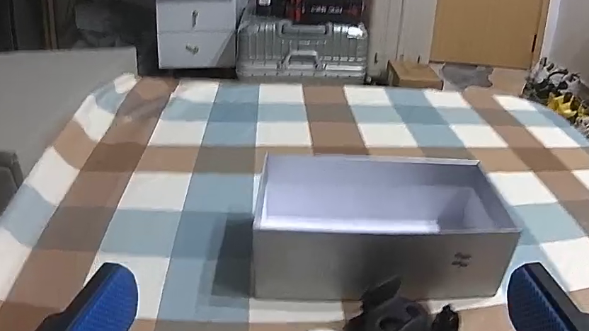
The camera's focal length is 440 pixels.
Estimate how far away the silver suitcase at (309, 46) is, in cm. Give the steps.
Physical size ≈ 47.3 cm
Opposite edges: (237, 43), (367, 50)
Size in pixels = √((367 − 237)² + (50 − 43)²) = 130 px
Depth = focal length × physical size / size in pixels = 440 × 47.3 / 130 = 160.1 cm
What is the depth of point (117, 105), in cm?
53.9
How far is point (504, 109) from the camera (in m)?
0.651
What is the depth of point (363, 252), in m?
0.274
